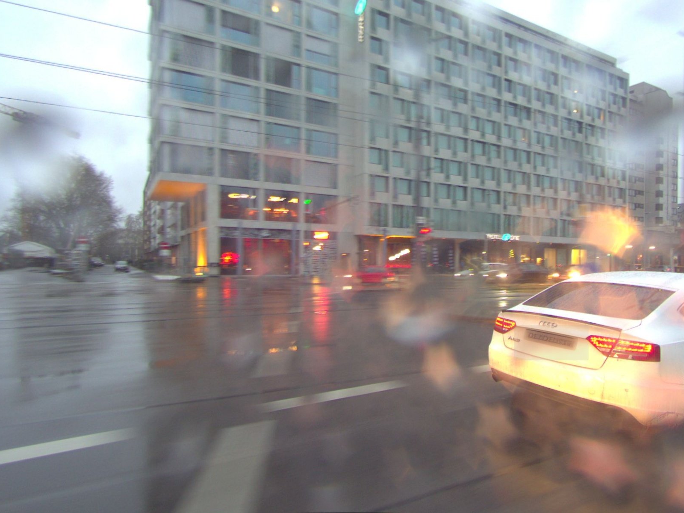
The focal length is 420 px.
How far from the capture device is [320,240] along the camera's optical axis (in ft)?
145

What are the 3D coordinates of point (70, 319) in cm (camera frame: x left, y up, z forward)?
(1931, -430, 3030)

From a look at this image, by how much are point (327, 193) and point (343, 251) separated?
6248 millimetres

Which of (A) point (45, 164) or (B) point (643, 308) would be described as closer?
(B) point (643, 308)

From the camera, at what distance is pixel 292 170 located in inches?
1670

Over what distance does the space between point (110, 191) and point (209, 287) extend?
36.8 ft

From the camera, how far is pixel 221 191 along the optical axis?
39.3 m

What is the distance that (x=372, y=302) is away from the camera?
15.4m

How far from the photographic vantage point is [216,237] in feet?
127

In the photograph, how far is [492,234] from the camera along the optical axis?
173 ft

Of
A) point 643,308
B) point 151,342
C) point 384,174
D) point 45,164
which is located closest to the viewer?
point 643,308

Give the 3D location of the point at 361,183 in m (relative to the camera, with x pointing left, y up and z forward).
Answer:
(-2.02, 7.30, 43.87)

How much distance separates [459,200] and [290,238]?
22.7m

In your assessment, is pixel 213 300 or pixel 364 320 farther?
pixel 213 300

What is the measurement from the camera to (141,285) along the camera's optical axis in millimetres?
32892

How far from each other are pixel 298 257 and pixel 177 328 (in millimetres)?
13694

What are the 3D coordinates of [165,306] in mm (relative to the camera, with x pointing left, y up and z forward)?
(13928, -3809, 33577)

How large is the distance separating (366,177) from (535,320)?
41.7 metres

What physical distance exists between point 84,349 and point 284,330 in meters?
28.6

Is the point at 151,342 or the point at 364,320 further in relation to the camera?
the point at 151,342

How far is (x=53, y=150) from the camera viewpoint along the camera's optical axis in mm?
29516

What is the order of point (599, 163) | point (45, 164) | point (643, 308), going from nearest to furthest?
point (643, 308) < point (599, 163) < point (45, 164)

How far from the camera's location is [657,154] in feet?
28.6
